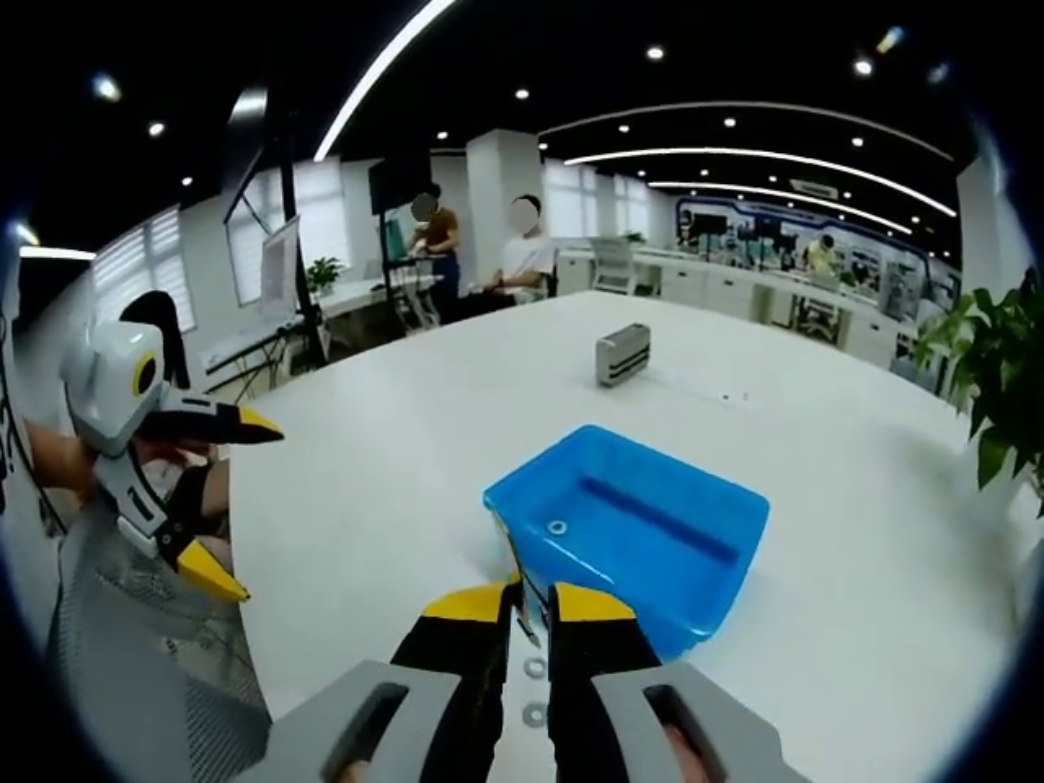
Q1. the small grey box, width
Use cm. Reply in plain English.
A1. Width-wise, the small grey box comes in at 7.5 cm.

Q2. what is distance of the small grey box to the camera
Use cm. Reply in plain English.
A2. The estimated depth of the small grey box from the camera is 46.0 cm.

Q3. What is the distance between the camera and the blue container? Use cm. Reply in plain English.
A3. The camera depth at the blue container is 24.4 cm.

